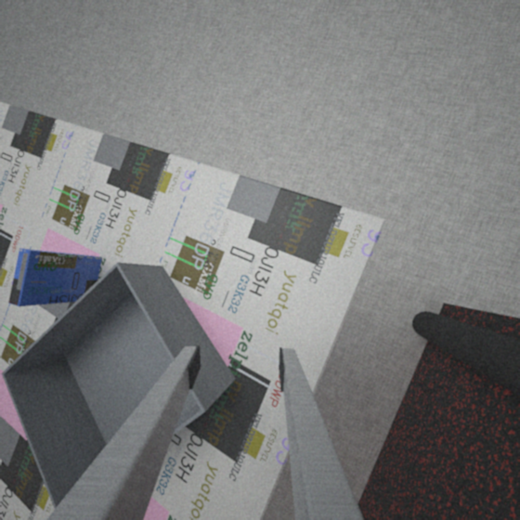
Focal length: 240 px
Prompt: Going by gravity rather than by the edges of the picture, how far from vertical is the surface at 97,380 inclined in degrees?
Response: Roughly 90 degrees.

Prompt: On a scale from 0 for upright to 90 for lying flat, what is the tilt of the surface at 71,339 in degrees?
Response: Roughly 0 degrees.

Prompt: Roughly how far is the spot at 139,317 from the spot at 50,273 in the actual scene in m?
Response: Roughly 0.086 metres.

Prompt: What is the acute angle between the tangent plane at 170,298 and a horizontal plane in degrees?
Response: Roughly 90 degrees.

